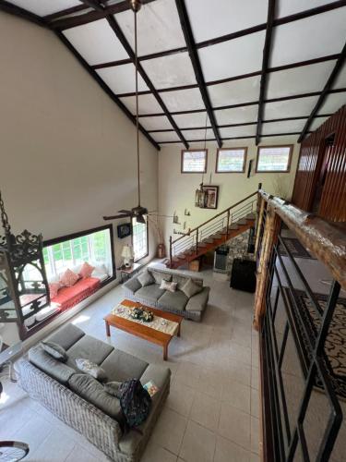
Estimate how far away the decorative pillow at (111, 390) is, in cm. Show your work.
Endpoints: (103, 385), (120, 385)
Real size ~ 21.5 cm
Apparent size = 120 - 103 = 17 px
Focal length ~ 200 px
Distance = focal length * real size / apparent size = 200 * 21.5 / 17 = 252.9 cm
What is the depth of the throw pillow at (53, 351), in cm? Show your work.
Endpoints: (41, 342), (66, 359)
Real size ~ 45.0 cm
Apparent size = sqrt((66 - 41)**2 + (359 - 342)**2) = 30 px
Distance = focal length * real size / apparent size = 200 * 45.0 / 30 = 300.0 cm
